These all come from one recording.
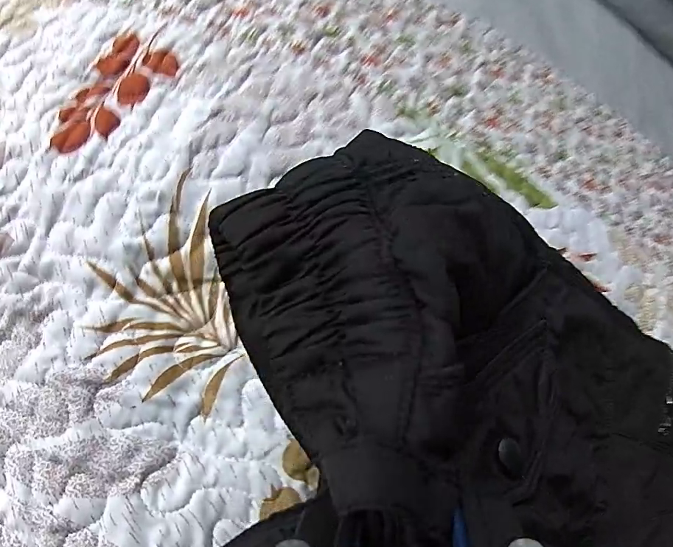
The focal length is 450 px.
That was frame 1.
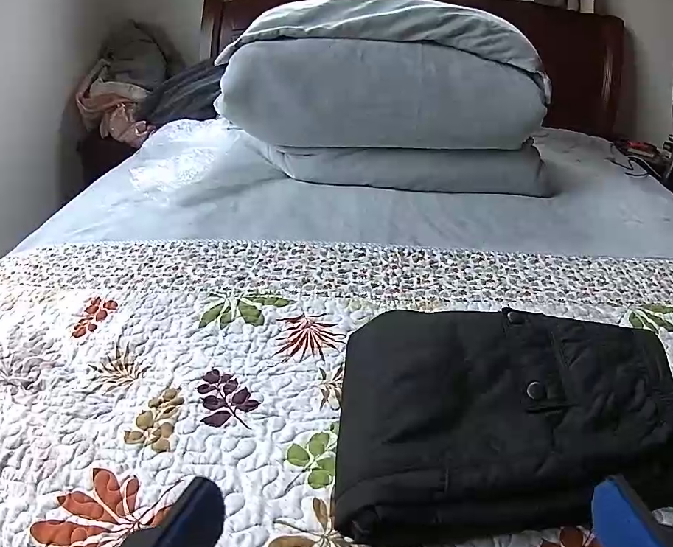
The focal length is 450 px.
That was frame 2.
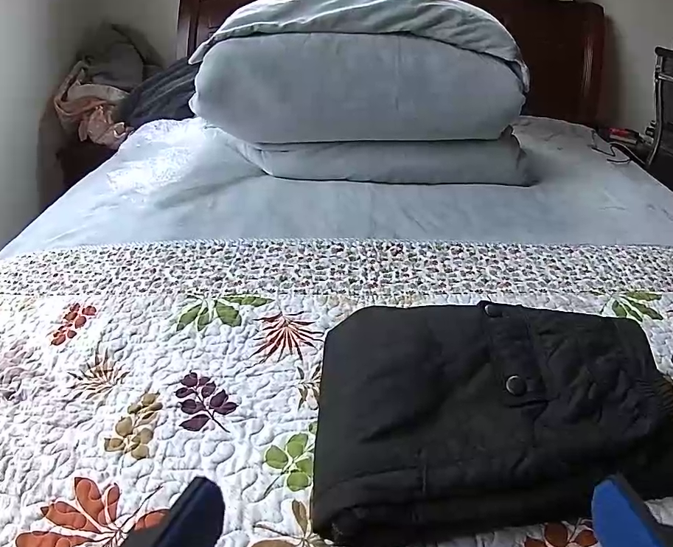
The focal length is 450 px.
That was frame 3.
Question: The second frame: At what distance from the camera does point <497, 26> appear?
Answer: Estimated at 92.8 centimeters.

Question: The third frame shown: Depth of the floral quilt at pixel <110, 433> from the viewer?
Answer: The depth is 40.7 centimeters.

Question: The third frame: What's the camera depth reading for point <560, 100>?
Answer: Estimated at 176.9 centimeters.

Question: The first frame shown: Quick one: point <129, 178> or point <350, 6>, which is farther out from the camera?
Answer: Point <350, 6>, I'd say.

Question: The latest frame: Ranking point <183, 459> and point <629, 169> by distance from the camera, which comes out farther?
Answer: I'd go with point <629, 169>.

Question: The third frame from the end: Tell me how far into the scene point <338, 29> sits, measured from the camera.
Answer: Depth: 27.1 centimeters.

